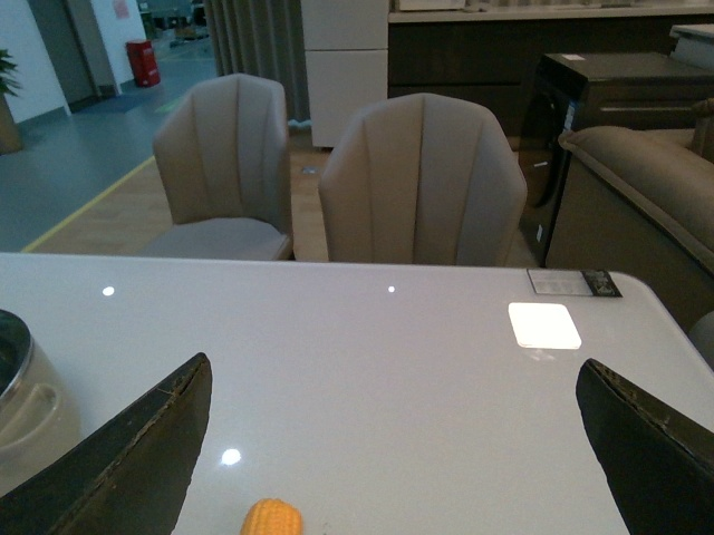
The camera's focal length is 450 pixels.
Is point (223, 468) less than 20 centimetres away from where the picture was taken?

No

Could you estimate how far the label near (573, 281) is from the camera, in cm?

The camera is 76.8 centimetres from the label near (573, 281).

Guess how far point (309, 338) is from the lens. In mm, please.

It's roughly 650 millimetres from the lens.

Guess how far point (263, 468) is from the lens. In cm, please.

46.7 centimetres, roughly.

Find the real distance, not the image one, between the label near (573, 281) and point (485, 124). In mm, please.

My estimate is 405 millimetres.

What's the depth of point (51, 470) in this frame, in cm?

It's about 6.5 centimetres away.

